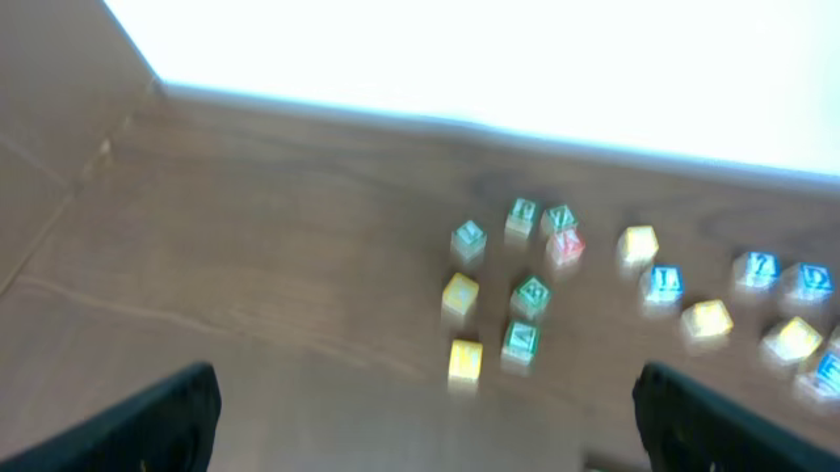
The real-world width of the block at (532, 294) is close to 1.7 in.
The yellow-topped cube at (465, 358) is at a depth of 16.8 in.
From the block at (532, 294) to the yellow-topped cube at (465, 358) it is 3.9 in.
